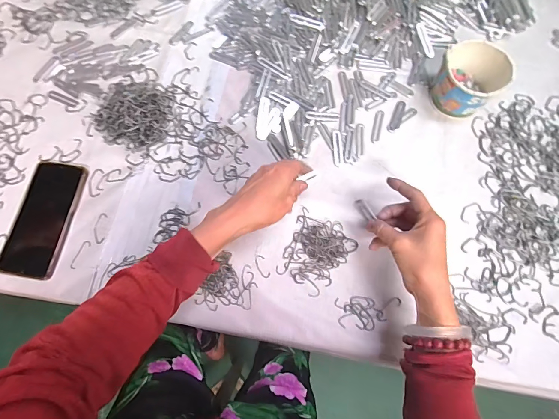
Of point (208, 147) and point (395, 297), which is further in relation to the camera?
point (208, 147)

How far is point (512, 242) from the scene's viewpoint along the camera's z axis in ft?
1.509

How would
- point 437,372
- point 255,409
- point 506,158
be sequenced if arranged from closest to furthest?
point 437,372 < point 506,158 < point 255,409

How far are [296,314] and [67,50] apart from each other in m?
0.587

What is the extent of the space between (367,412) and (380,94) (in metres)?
0.981

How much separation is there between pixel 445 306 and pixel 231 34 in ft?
1.731

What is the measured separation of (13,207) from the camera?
0.473 meters

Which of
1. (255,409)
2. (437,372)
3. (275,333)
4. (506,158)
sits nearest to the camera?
(437,372)

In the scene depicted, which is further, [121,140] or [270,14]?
[270,14]

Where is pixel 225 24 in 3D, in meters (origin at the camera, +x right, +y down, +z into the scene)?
(-0.097, -0.329, 0.567)

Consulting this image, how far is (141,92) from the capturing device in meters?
0.504

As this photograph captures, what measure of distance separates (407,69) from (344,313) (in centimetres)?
40.8

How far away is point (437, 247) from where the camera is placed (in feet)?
1.167

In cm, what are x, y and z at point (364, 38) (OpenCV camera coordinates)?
(14.5, -29.2, 54.8)

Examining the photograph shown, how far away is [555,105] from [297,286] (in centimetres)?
50.3

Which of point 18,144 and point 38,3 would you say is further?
point 38,3

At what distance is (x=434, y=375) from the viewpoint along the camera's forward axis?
0.338m

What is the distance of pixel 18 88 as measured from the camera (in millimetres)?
533

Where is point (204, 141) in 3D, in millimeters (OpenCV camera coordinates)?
(-117, -107, 503)

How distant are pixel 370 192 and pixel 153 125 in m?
0.346

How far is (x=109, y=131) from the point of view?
0.495 m

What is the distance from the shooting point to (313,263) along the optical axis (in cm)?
45.0

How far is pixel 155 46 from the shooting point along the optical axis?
55.8 centimetres
